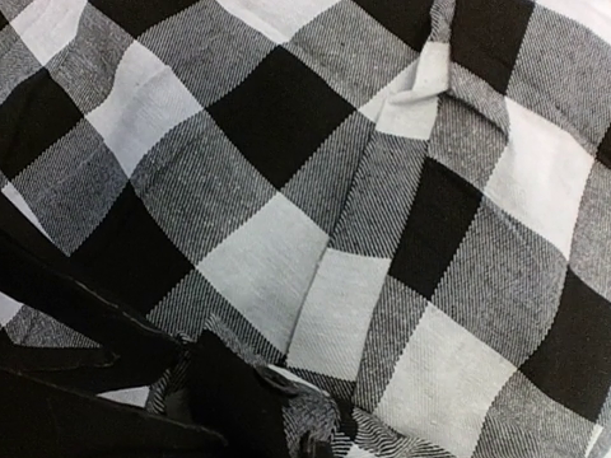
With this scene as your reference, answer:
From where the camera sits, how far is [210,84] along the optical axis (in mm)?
152

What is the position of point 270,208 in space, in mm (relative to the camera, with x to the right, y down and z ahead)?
(-11, -7, 144)

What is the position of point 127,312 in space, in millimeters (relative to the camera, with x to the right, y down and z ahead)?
(-38, 18, 87)

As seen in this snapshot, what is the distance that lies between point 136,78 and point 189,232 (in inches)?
2.40

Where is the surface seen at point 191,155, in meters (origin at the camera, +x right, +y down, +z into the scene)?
(-0.037, -0.024, 0.140)

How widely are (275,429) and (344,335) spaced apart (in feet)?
0.157

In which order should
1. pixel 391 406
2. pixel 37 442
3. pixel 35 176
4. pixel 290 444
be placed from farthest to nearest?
1. pixel 35 176
2. pixel 391 406
3. pixel 290 444
4. pixel 37 442

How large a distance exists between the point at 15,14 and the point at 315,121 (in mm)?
155

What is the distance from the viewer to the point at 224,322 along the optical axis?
0.137m

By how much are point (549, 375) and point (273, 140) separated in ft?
0.401

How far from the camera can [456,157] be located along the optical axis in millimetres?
134

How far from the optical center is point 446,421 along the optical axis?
0.410ft

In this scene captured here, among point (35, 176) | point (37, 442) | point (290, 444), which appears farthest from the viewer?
point (35, 176)

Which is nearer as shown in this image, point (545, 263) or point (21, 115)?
point (545, 263)

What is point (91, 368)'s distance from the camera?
0.088 meters

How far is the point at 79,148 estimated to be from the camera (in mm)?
150

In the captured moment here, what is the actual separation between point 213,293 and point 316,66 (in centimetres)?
8.9

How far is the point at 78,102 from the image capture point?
0.497ft

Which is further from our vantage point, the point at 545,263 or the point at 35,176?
the point at 35,176

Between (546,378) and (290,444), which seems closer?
(290,444)

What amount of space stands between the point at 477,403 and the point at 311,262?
72mm

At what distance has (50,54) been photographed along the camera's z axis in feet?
0.520

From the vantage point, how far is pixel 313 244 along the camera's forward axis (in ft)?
0.461
